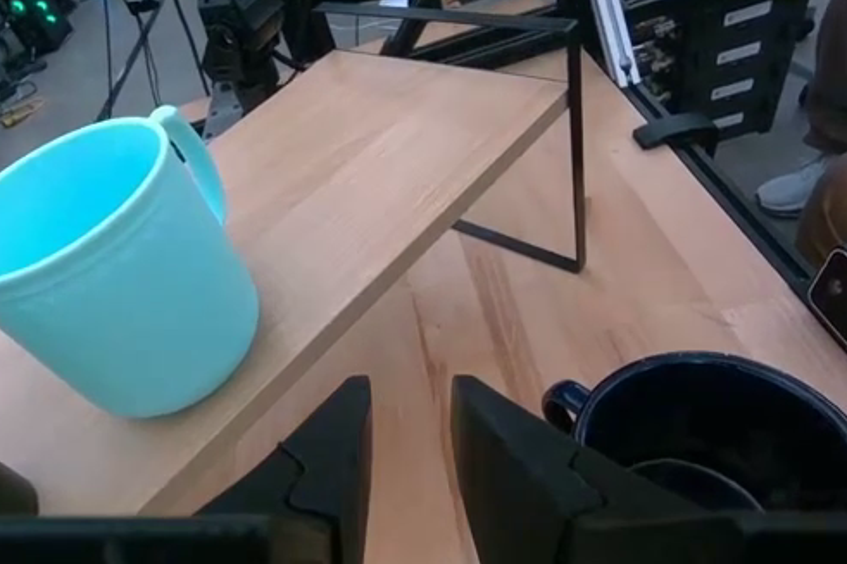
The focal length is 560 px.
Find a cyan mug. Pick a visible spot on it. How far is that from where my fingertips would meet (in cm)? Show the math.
Where the fingertips would meet: at (413, 405), depth ≈ 11.0 cm
Cyan mug: at (83, 249), depth ≈ 15.8 cm
Forward = object depth - fingertip depth = 15.8 - 11.0 = 4.8 cm
Right of the fingertips ≈ -8.9 cm
Down from the fingertips ≈ -3.6 cm
Distance = √(forward² + right² + down²) = √(4.8² + (-8.9)² + (-3.6)²) = 10.7 cm
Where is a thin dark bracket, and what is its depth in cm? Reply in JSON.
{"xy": [558, 26], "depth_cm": 27.6}
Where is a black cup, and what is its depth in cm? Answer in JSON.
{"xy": [699, 414], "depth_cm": 26.0}
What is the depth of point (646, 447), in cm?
28.8
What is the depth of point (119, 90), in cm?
340.8
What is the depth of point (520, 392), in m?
0.353
